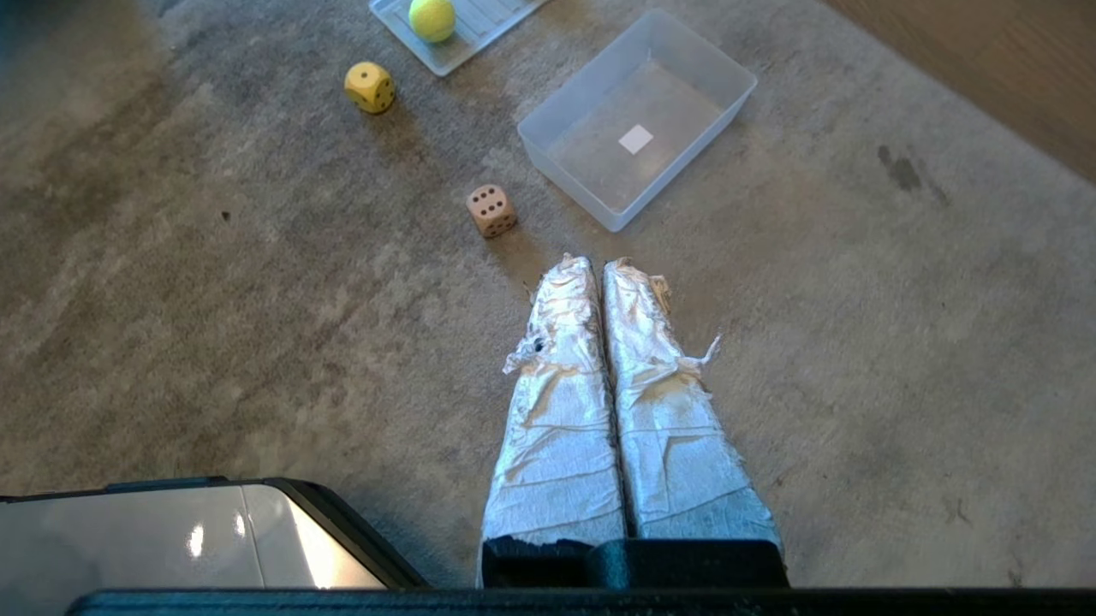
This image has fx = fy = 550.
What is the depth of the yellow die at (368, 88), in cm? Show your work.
Physical size ≈ 6.1 cm
Opposite edges: (355, 102), (386, 71)
Size in the image = √((386 - 355)² + (102 - 71)²) = 44 px
Distance from the camera = focal length · physical size / size in the image = 550 · 6.1 / 44 = 76.2 cm
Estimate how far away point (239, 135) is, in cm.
78.7
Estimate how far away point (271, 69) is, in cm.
81.7
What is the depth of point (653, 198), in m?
0.733
